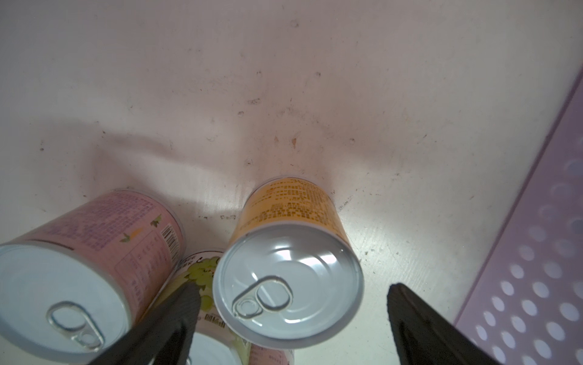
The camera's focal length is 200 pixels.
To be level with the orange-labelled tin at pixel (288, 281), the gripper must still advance 0.007 metres.
